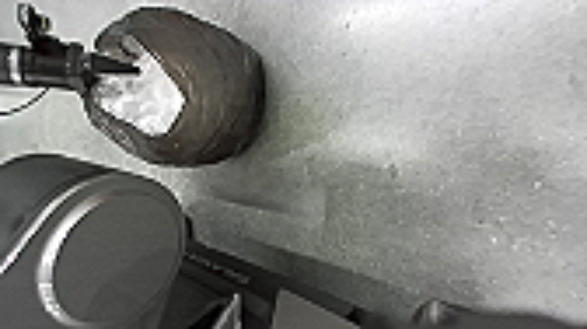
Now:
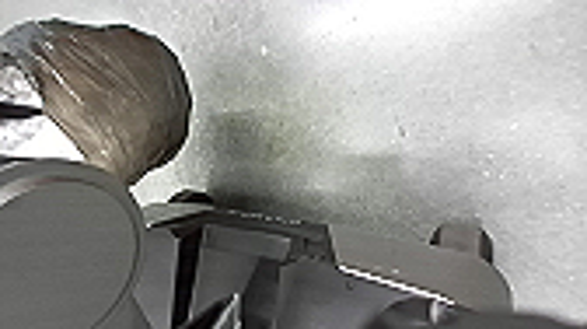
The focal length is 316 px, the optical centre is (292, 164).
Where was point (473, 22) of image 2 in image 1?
[495, 40]
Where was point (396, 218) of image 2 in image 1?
[378, 275]
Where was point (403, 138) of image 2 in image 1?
[394, 179]
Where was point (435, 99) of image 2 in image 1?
[436, 136]
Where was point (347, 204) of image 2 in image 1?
[324, 248]
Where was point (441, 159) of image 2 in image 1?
[439, 212]
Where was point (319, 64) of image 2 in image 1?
[304, 78]
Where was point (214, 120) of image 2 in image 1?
hidden
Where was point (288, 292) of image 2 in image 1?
out of view
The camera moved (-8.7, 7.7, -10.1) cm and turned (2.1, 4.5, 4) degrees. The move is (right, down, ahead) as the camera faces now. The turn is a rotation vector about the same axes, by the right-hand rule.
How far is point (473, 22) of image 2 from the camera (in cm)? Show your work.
In image 1: (495, 40)
Lens distortion: small
Corrected for the turn = (495, 40) rotated by (-2.1, -4.5, -4) degrees = (451, 46)
Parallax in y = 46 − 22 = 24 px
Pixels from centre = 46 − 164 = -118 px
Depth = (focal length × move down − pixels from centre × move ahead) / parallax = (316 × 7.7 − (-118) × (-10.1)) / 24 = (2433.2 − 1191.8) / 24 = 1241.4 / 24 = 51.7 cm
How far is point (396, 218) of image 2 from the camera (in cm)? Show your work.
In image 1: (378, 275)
Lens distortion: small
Corrected for the turn = (378, 275) rotated by (-2.1, -4.5, -4) degrees = (361, 281)
Parallax in y = 281 − 218 = 63 px
Pixels from centre = 281 − 164 = 117 px
Depth = (focal length × move down − pixels from centre × move ahead) / parallax = (316 × 7.7 − 117 × (-10.1)) / 63 = (2433.2 − (-1181.7)) / 63 = 3614.9 / 63 = 57.4 cm
